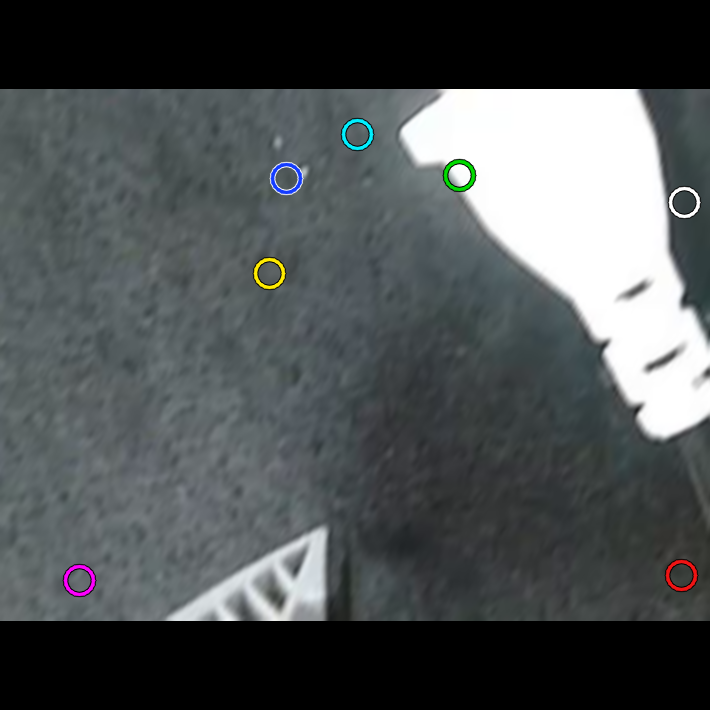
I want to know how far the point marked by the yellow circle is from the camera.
about 126 millimetres
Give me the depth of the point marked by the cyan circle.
about 122 millimetres
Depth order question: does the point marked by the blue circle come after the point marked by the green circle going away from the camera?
yes
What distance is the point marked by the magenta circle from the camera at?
about 138 millimetres
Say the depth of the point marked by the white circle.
about 116 millimetres
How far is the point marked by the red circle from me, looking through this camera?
about 122 millimetres
